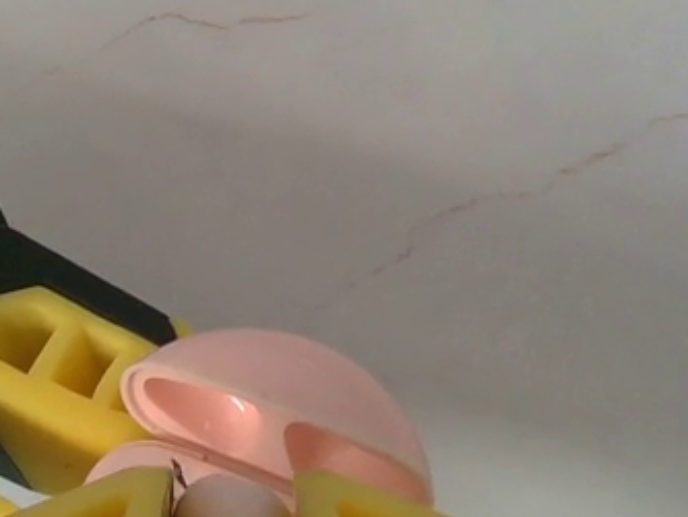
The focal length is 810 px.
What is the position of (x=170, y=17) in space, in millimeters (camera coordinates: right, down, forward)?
(-72, -100, 326)

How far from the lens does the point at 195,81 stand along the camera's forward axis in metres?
0.31

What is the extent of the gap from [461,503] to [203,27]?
0.20 metres

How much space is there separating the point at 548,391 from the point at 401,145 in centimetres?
9.0

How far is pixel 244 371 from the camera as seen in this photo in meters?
0.11

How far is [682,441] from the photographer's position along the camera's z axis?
21.4 cm

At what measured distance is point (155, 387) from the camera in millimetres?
119

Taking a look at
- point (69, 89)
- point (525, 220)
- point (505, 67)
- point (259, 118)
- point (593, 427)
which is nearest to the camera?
point (593, 427)

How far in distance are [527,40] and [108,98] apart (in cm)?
16.3

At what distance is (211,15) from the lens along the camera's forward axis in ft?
1.05

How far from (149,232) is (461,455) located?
133mm

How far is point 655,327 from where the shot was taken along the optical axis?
225 mm

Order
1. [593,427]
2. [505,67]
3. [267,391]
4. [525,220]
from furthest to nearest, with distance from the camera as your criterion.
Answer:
[505,67] > [525,220] > [593,427] > [267,391]

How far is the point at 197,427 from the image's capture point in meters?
0.12

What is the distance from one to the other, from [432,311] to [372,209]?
0.04 meters

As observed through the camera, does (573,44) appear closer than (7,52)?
Yes

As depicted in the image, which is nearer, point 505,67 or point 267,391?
point 267,391

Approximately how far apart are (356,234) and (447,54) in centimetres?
7.0

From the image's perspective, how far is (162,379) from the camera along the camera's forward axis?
116 mm

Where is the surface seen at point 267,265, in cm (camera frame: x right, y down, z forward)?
(-2.6, 0.2, 26.7)

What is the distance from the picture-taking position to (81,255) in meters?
0.29

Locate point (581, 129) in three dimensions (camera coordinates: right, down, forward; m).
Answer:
(0.070, -0.039, 0.253)

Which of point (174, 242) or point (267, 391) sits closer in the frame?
point (267, 391)
